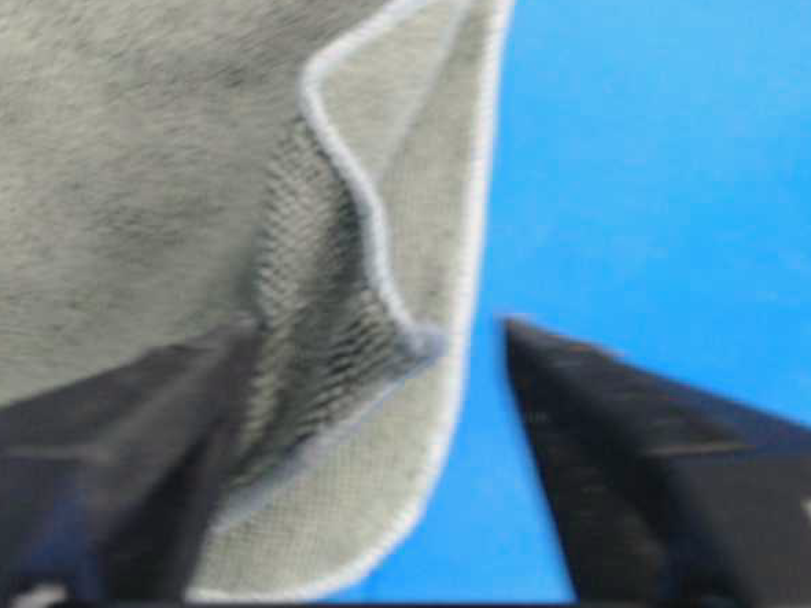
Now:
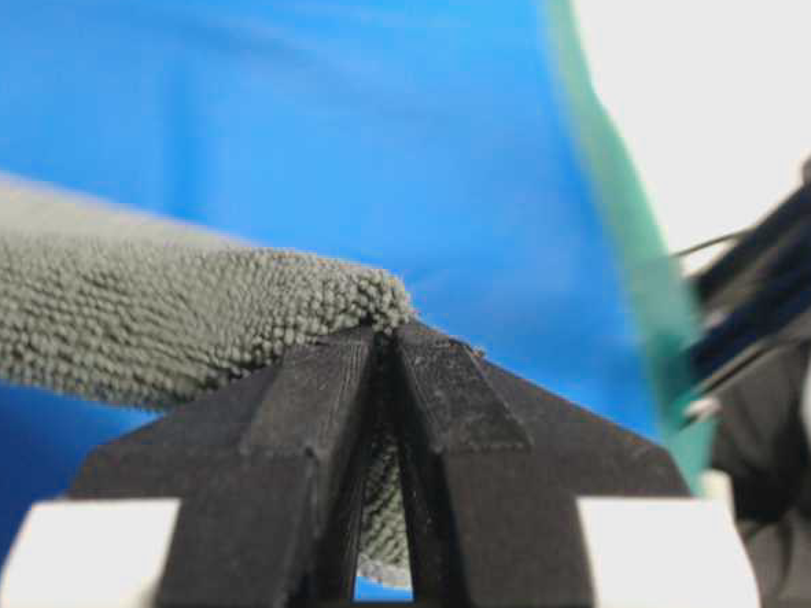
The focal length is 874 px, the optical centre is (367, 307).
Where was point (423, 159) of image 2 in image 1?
out of view
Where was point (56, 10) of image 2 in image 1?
out of view
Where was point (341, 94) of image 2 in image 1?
out of view
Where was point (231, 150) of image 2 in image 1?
out of view
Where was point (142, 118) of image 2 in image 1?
out of view
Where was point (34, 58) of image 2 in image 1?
out of view
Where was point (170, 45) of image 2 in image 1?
out of view
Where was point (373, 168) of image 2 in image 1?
out of view
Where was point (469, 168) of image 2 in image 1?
out of view
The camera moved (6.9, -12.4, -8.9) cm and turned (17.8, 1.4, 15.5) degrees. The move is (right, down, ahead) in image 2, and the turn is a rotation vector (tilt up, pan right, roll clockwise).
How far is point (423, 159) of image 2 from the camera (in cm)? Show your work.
Match in image 1: out of view, so can't triangulate
Depth by eye ~ 49.5 cm
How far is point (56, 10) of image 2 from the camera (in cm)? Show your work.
Match in image 1: out of view, so can't triangulate
Depth by eye ~ 48.8 cm
